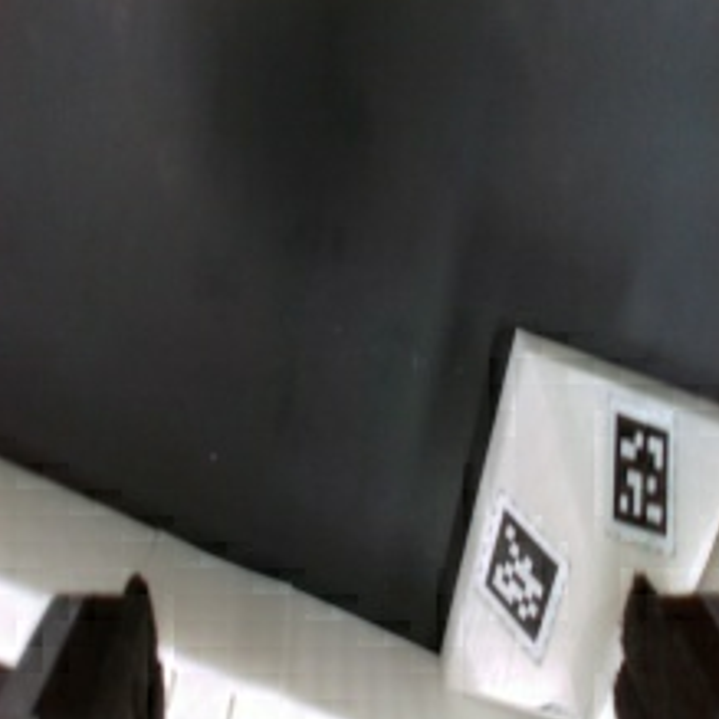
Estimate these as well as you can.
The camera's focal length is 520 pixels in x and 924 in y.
[request] Give the depth of the point at (326, 494) relative to the camera.
[reply] 195 mm from the camera.
[request] Please tell me whether the point at (586, 474) or the point at (264, 24) is farther from the camera.
[reply] the point at (586, 474)
[request] What's the length of the vector from the point at (264, 24) to the point at (326, 494)?
[reply] It comes to 95 mm.
[request] Looking at this photo, what's the depth of the point at (113, 77)?
[reply] Estimated at 154 mm.
[request] How far does the point at (704, 494) sit from the point at (113, 77)?
[reply] Close to 209 mm.
[request] How far apart, point to point, are the point at (618, 352) and the point at (586, 474)?
[reply] Looks like 30 mm.
[request] What's the depth of the point at (618, 352) in this frame?
[reply] 185 mm, roughly.
